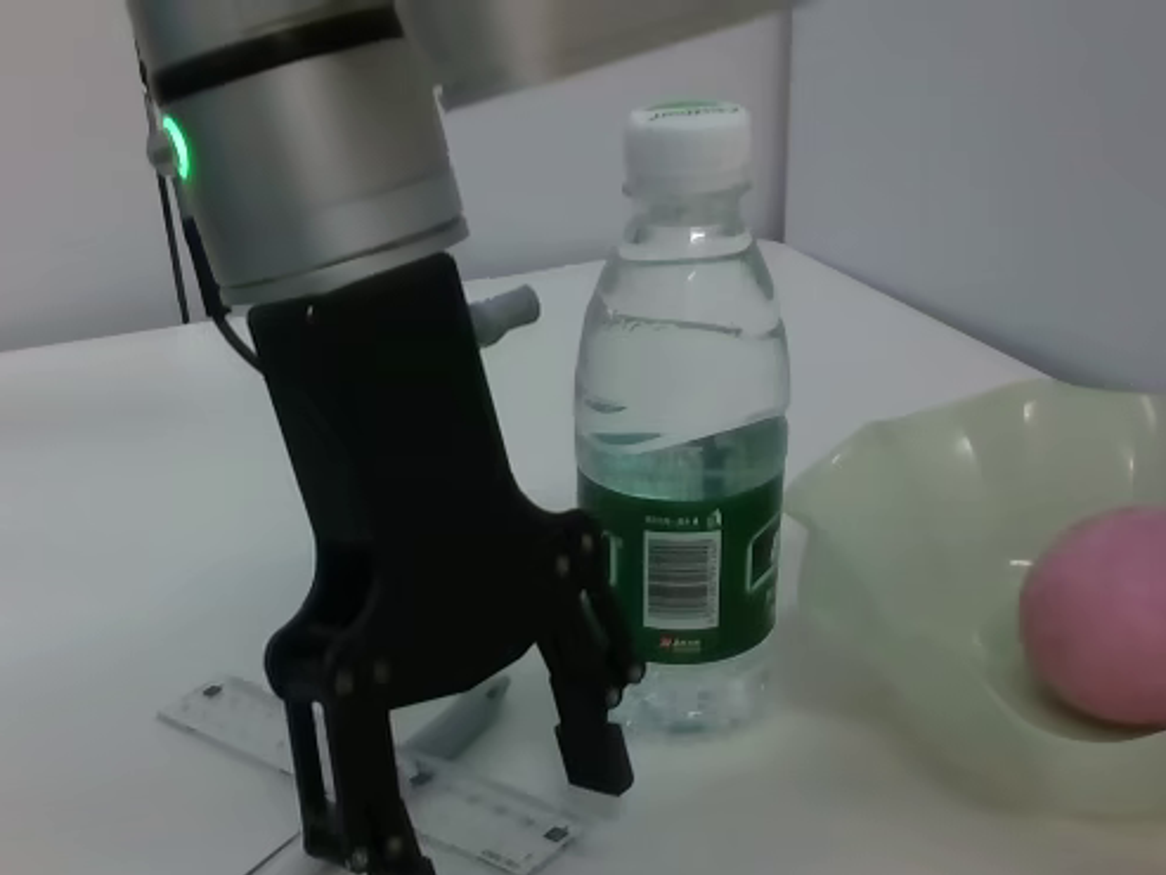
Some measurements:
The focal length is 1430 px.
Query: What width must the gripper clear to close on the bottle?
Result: Approximately 2 inches
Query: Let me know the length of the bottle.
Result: Approximately 7 inches
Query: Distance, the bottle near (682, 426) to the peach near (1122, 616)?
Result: Approximately 5 inches
